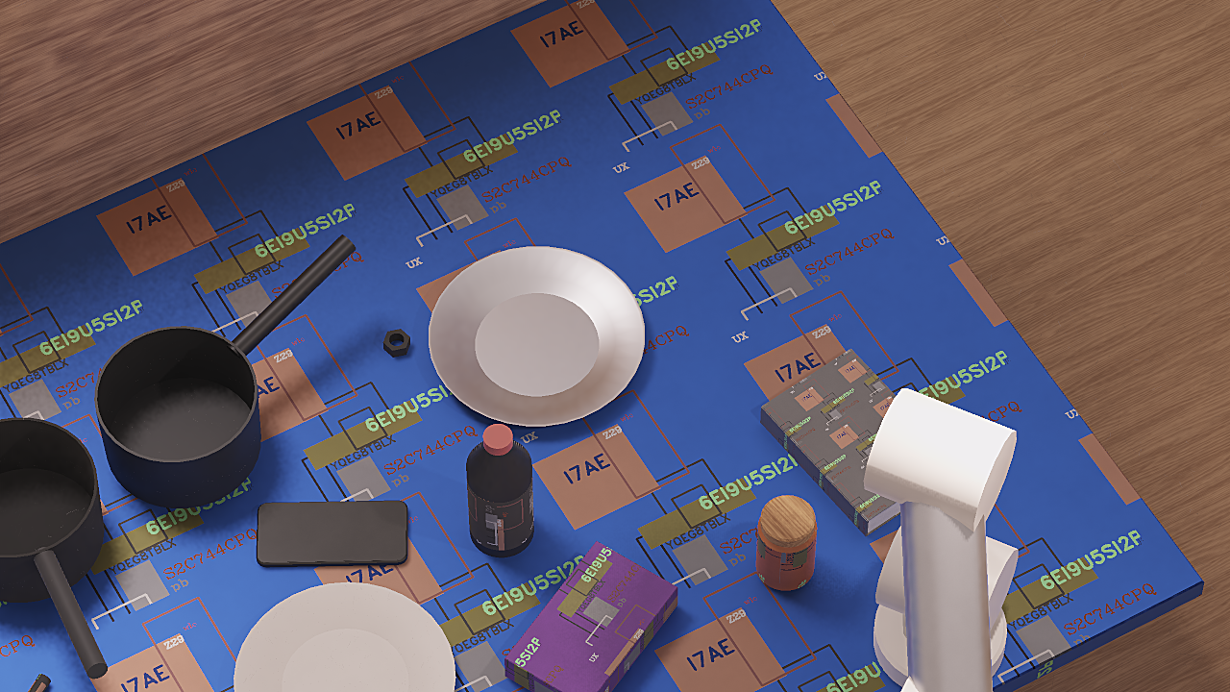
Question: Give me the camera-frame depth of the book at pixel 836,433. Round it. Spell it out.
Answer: four hundred sixty-two centimetres

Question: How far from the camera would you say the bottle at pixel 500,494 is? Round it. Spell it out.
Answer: four hundred forty-seven centimetres

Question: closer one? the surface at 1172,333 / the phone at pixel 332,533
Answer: the phone at pixel 332,533

